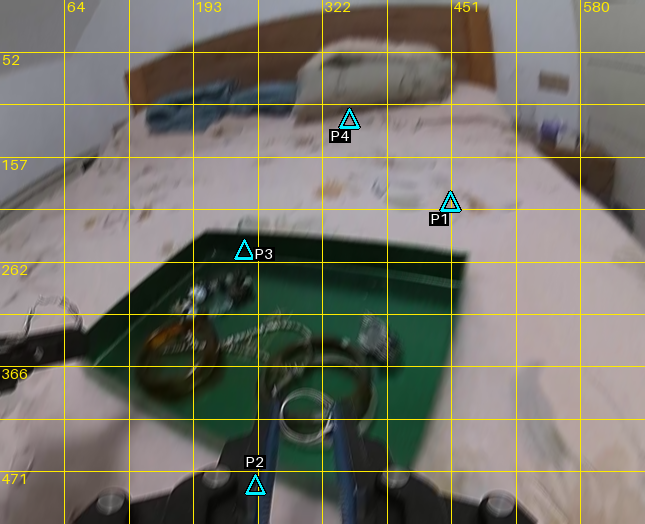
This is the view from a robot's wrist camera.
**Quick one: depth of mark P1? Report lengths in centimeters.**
46.6

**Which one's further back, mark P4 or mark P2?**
mark P4

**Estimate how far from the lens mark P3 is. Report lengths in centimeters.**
39.8

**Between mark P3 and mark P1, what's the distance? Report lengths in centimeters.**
28.8

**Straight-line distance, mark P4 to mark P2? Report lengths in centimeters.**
112.6

